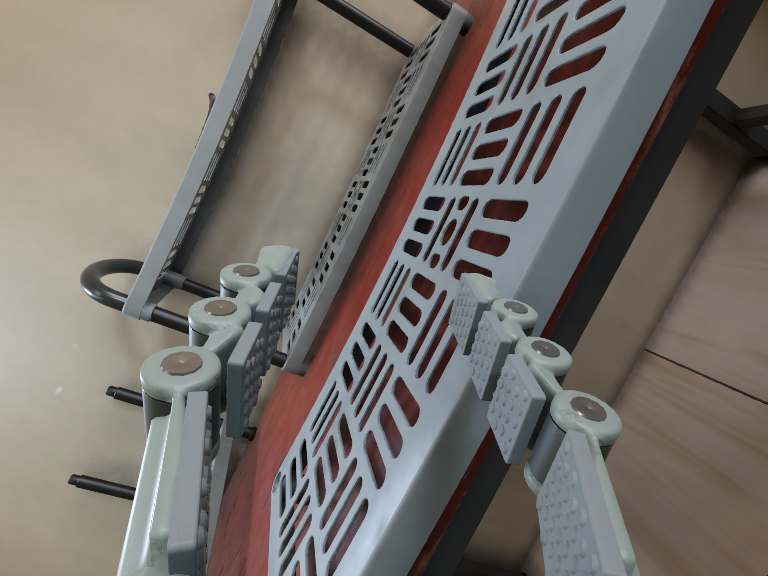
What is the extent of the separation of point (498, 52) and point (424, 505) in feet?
1.02

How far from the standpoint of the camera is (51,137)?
671mm

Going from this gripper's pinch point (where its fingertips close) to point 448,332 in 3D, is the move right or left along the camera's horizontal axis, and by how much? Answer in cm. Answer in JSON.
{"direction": "right", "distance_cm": 3.5}

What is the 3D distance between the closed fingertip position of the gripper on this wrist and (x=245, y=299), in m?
0.05

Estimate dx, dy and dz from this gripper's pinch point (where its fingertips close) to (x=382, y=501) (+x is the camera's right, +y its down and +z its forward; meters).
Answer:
(0.001, 0.096, 0.061)

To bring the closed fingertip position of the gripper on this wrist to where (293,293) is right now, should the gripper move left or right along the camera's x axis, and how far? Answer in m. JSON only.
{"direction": "left", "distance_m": 0.031}

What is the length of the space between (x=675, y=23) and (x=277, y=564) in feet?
1.22

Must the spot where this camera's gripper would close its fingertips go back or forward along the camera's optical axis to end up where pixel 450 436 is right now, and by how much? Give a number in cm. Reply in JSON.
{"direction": "forward", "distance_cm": 4.3}

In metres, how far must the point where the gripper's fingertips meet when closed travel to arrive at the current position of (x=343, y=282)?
0.49

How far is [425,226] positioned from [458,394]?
0.21 metres

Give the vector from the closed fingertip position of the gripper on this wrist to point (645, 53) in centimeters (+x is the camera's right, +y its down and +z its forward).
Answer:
(10.7, -10.1, 2.4)

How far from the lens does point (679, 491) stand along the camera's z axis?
82.3 centimetres

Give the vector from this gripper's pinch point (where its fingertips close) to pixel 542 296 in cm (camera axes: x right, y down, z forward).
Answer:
(7.0, -0.4, 3.8)

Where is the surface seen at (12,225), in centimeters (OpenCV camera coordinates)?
(-58.8, -9.9, 68.5)

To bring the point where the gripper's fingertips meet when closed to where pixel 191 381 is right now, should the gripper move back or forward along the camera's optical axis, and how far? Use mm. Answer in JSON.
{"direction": "back", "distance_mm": 66}

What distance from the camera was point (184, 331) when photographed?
22.68 inches

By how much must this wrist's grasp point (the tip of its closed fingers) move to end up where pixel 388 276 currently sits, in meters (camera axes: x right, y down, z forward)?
(0.006, -0.017, 0.210)

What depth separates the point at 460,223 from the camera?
10.50 inches

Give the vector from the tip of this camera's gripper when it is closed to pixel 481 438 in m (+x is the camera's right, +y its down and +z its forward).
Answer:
(0.046, 0.061, 0.047)

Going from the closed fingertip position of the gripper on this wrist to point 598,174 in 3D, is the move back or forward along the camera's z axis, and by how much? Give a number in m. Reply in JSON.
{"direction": "forward", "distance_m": 0.031}
